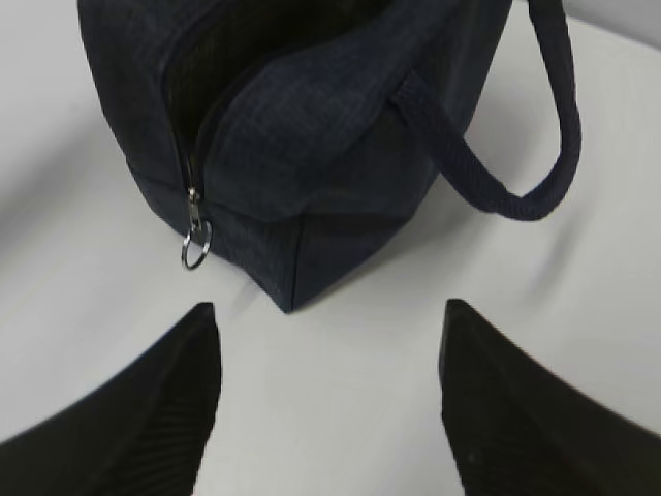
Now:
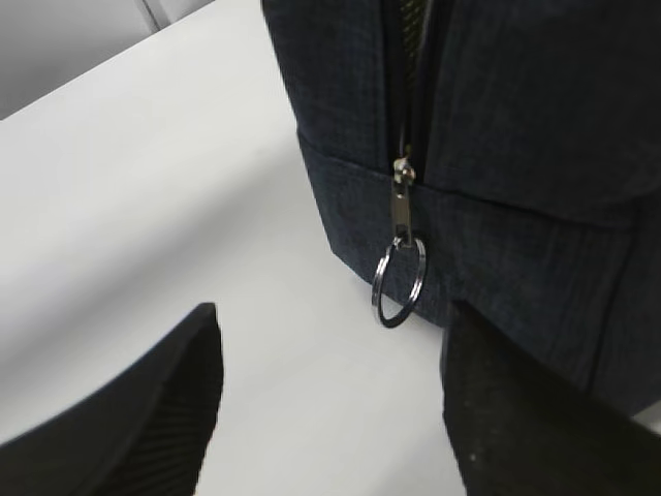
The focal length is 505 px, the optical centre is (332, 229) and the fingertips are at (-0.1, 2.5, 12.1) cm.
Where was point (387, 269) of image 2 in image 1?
[189, 241]
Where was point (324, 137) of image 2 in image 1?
[144, 169]
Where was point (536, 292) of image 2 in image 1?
[263, 248]
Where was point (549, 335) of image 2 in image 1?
[272, 265]
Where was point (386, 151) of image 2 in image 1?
[182, 181]
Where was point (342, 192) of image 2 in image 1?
[158, 194]
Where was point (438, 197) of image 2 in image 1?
[213, 205]
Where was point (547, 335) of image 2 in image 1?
[271, 265]
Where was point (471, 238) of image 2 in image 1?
[232, 224]
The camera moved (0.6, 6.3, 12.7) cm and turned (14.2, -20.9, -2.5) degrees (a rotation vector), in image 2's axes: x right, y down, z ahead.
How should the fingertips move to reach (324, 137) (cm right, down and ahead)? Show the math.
In image 1: (144, 169)
Lens distortion: small
With the camera's turn undone = (144, 169) rotated by (-14.2, 20.9, 2.5) degrees = (337, 292)
Parallax in y = 292 - 137 = 155 px
Pixels from centre = 292 - 229 = 63 px
Depth = (focal length × move down - pixels from centre × move ahead) / parallax = (505 × 6.3 - 63 × 12.7) / 155 = (3181.5 - 800.1) / 155 = 2381.4 / 155 = 15.4 cm
Right of the camera = (x - centre x) × depth / focal length = (324 - 332) × 15.4 / 505 = -0.2 cm
Down from the camera = (y - centre y) × depth / focal length = (137 - 229) × 15.4 / 505 = -2.8 cm
From the fingertips = (right, down, depth) - fingertips = (-0.2, -2.8, 15.4) - (-0.1, 2.5, 12.1) = (-0.1, -5.3, 3.3) cm
Between the fingers? no
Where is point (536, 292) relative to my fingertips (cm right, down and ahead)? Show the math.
In image 1: (263, 248)
Lens distortion: small
With the camera's turn undone = (263, 248) rotated by (-14.2, 20.9, 2.5) degrees = (448, 381)
Parallax in y = 381 - 292 = 89 px
Pixels from centre = 381 - 229 = 152 px
Depth = (focal length × move down - pixels from centre × move ahead) / parallax = (505 × 6.3 - 152 × 12.7) / 89 = (3181.5 - 1930.4) / 89 = 1251.1 / 89 = 14.1 cm
Right of the camera = (x - centre x) × depth / focal length = (536 - 332) × 14.1 / 505 = 5.7 cm
Down from the camera = (y - centre y) × depth / focal length = (292 - 229) × 14.1 / 505 = 1.8 cm
From the fingertips = (right, down, depth) - fingertips = (5.7, 1.8, 14.1) - (-0.1, 2.5, 12.1) = (5.8, -0.7, 2.0) cm
Between the fingers? no
